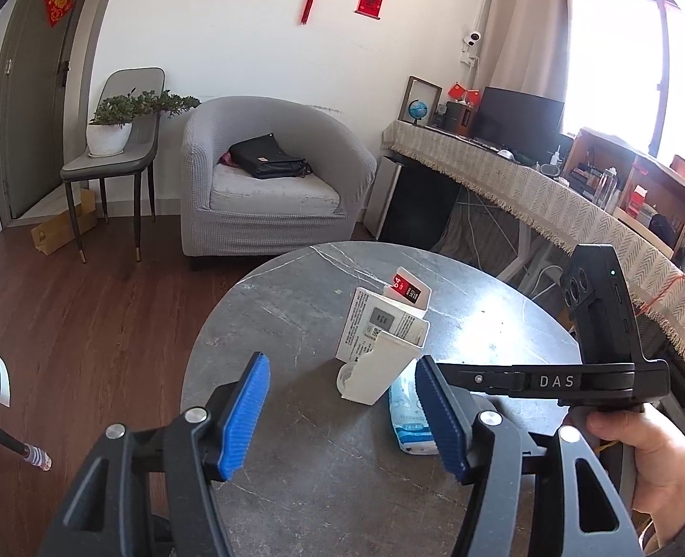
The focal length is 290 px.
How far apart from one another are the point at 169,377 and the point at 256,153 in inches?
36.79

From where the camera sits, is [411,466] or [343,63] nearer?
[411,466]

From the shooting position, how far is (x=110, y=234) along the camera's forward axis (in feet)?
3.697

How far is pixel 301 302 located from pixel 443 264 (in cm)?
24.4

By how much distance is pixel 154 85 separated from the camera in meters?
0.926

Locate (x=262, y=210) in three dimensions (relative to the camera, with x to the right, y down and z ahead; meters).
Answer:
(-0.275, -0.234, 0.961)

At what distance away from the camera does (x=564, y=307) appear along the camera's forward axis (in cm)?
95.3

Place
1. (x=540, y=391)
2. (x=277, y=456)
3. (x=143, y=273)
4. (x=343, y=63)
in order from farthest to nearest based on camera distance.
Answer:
(x=343, y=63), (x=143, y=273), (x=277, y=456), (x=540, y=391)

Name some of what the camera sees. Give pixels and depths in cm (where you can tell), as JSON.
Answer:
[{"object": "pack", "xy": [408, 421], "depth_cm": 17.1}, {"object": "box", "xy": [382, 345], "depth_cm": 15.4}, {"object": "grey armchair", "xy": [267, 183], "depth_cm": 100.6}, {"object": "potted plant", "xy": [110, 131]}, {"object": "long cloth-covered desk", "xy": [557, 207], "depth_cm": 72.9}]

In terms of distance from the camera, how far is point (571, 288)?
18.3 cm

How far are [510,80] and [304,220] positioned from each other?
4.822ft

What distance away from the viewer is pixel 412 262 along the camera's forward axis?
1.309 ft

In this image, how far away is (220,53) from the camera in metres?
1.013

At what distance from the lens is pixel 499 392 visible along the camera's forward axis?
151 mm

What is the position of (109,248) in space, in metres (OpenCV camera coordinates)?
(-1.093, -0.150, 1.045)

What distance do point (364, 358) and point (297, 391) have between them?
6.1cm

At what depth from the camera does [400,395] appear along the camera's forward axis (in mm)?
188
